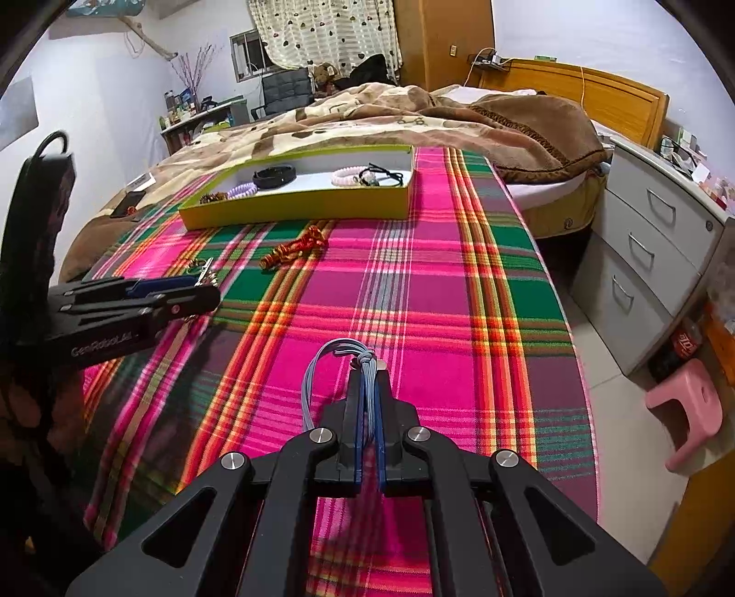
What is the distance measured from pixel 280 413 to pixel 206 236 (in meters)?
0.246

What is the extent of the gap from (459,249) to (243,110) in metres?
2.737

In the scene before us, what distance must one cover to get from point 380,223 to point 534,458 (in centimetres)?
22.2

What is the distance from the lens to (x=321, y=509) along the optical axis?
9.9 centimetres

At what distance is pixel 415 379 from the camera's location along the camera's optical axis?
0.469 feet

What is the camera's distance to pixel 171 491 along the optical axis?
10.0cm

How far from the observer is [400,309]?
0.177 metres

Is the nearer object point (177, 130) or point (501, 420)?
point (501, 420)

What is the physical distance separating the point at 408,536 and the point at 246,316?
0.167m

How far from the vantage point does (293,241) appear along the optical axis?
23.4cm

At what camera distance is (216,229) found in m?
0.291

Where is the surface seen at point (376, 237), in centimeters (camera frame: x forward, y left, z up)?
(23.5, -0.9, 6.0)

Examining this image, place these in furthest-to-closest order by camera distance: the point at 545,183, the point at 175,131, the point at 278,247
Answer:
the point at 175,131
the point at 545,183
the point at 278,247

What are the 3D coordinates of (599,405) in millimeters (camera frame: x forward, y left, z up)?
(540, -639, -267)

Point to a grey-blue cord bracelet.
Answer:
[321,367]

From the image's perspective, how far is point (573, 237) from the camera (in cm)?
73.4

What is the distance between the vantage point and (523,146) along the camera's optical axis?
0.591 m

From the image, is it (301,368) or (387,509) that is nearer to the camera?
(387,509)
